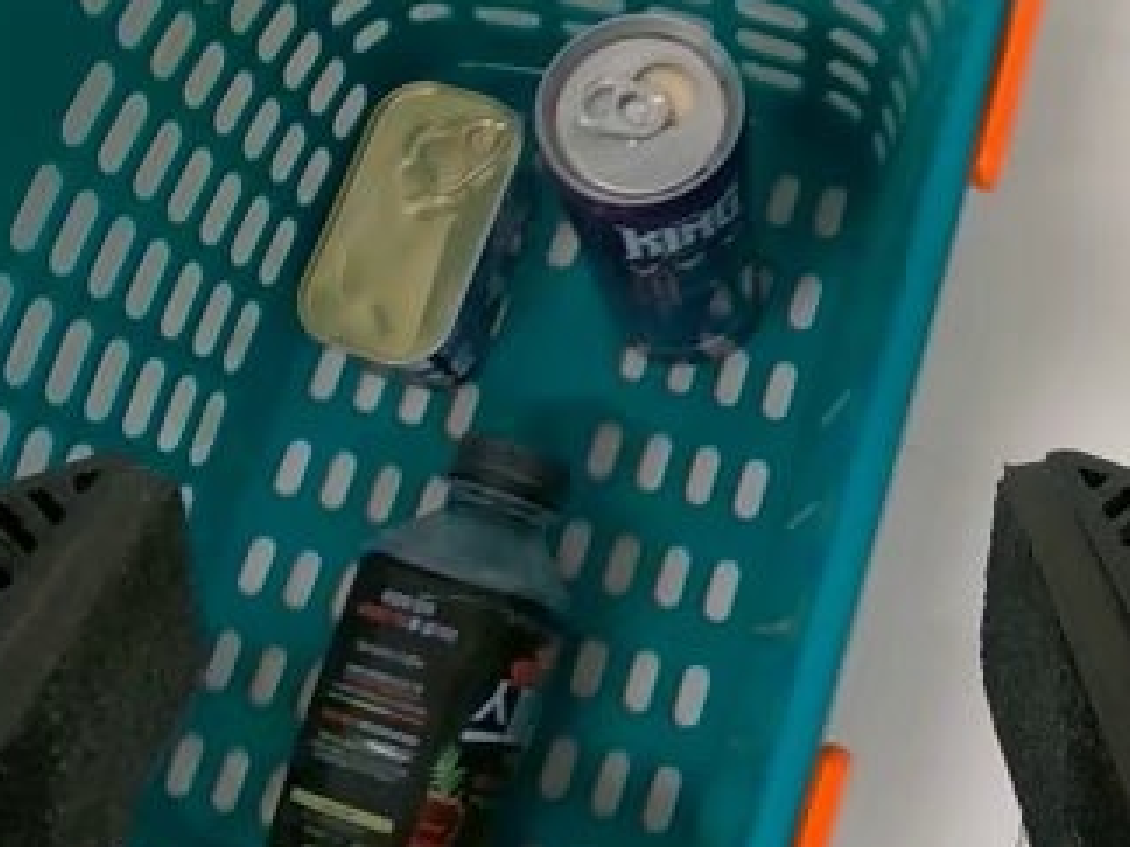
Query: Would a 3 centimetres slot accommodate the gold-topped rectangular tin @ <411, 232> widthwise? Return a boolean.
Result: false
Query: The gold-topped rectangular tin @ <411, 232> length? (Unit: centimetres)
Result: 10.2 centimetres
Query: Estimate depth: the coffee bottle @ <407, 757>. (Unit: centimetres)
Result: 40.1 centimetres
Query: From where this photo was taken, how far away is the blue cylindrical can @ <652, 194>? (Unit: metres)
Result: 0.353 metres
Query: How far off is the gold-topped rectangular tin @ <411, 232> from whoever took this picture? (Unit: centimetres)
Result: 46.7 centimetres
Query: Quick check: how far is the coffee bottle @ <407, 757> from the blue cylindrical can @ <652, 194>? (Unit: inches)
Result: 7.1 inches
